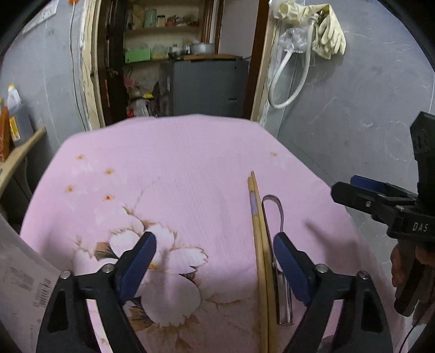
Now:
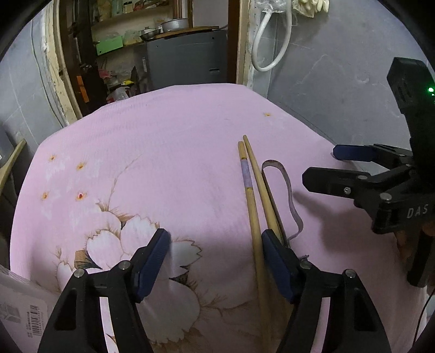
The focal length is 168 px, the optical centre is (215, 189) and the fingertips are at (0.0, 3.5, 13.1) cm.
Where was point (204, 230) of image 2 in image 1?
[212, 242]
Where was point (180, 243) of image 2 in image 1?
[192, 249]
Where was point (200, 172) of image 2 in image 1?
[213, 197]
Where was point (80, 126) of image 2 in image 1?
[109, 134]
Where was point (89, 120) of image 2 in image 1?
[117, 131]
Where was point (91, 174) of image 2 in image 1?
[119, 181]
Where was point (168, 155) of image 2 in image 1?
[189, 179]
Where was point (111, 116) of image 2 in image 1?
[139, 132]
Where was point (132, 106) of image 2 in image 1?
[158, 127]
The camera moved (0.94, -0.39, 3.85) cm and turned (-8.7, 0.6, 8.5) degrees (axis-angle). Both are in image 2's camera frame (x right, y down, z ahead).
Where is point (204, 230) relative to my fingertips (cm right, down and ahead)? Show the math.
Match in image 1: (212, 242)
Lens distortion: too large to triangulate
Estimated depth ≈ 12.2 cm
Right of the camera = (x - centre x) · depth / focal length = (204 - 215) · 12.2 / 168 = -0.8 cm
Down from the camera = (y - centre y) · depth / focal length = (230 - 189) · 12.2 / 168 = 3.0 cm
From the fingertips = (right, down, depth) - fingertips = (-0.8, 3.0, 12.2) - (0.0, 3.5, 13.1) = (-0.8, -0.5, -0.9) cm
Between the fingers? yes
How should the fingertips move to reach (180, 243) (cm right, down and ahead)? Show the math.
Match in image 1: (192, 249)
Lens distortion: too large to triangulate
Estimated depth ≈ 11.5 cm
Right of the camera ≈ -2.5 cm
Down from the camera ≈ 3.9 cm
From the fingertips = (right, down, depth) - fingertips = (-2.5, 3.9, 11.5) - (0.0, 3.5, 13.1) = (-2.5, 0.4, -1.6) cm
Between the fingers? maybe
